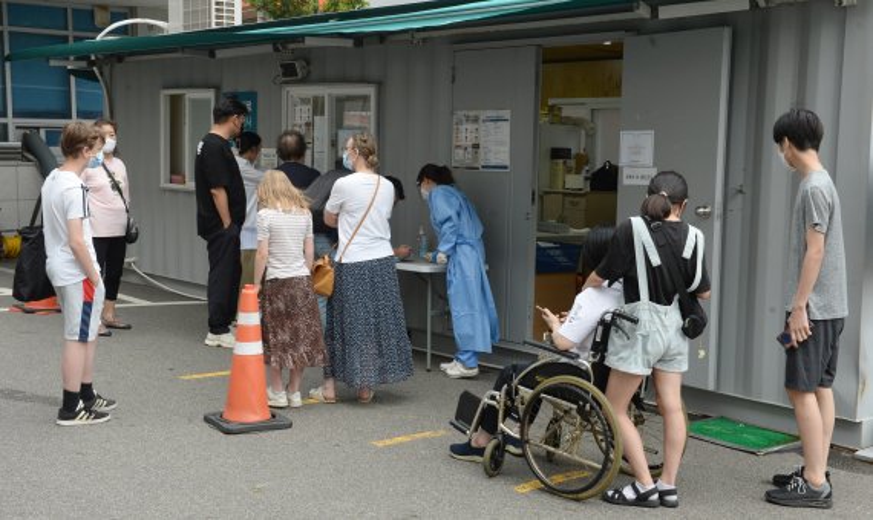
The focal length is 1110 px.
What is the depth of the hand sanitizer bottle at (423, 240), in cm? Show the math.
Edge pixels: (422, 226), (422, 259)
True span ≈ 24.9 cm
Span in pixels = 259 − 226 = 33 px
Distance = focal length × true span / span in pixels = 1110 × 24.9 / 33 = 837.5 cm
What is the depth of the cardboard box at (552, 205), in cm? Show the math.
Edge pixels: (551, 192), (551, 221)
True span ≈ 27.2 cm
Span in pixels = 221 − 192 = 29 px
Distance = focal length × true span / span in pixels = 1110 × 27.2 / 29 = 1041.1 cm
